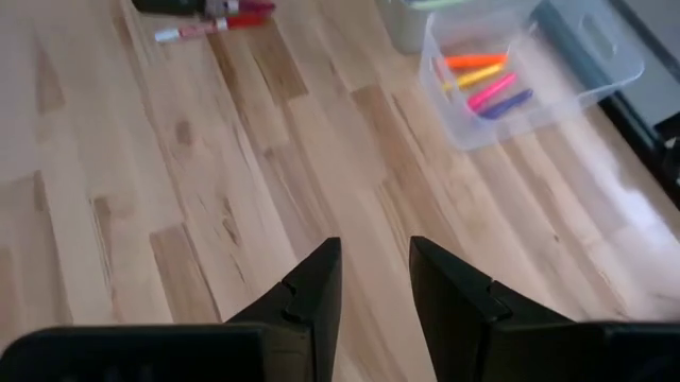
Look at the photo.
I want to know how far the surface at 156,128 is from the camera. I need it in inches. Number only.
15.6
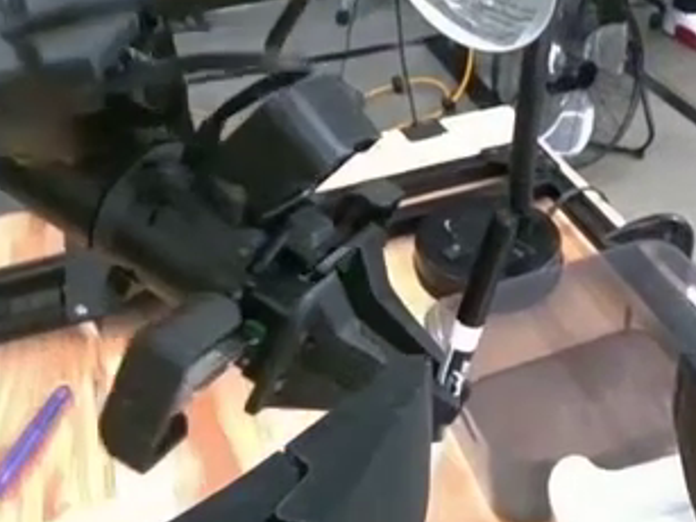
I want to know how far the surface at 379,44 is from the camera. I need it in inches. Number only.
121.6
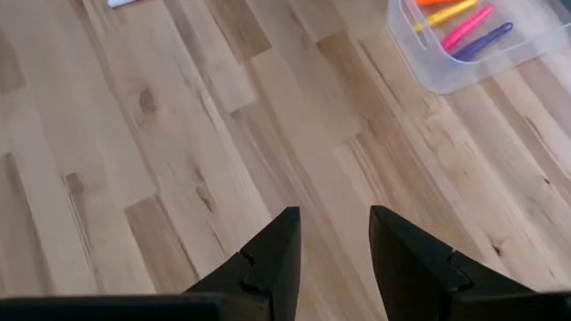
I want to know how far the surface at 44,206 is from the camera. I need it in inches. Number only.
14.9
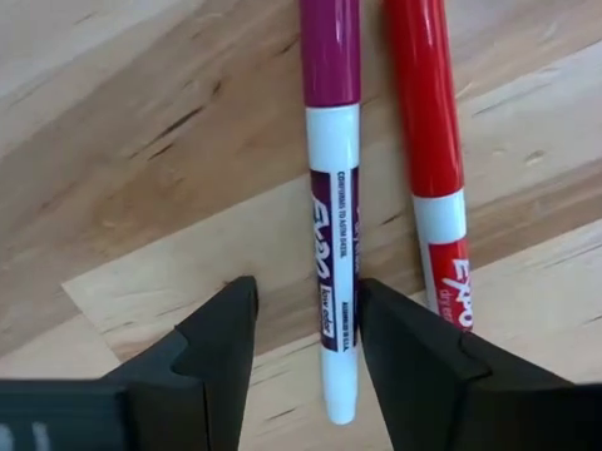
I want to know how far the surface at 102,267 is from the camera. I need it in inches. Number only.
3.5
